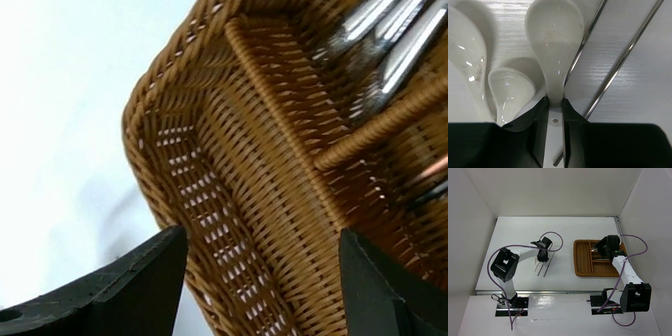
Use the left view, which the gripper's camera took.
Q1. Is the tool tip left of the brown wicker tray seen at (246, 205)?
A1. nope

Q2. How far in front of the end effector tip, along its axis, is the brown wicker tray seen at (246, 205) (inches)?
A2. 4.2 in

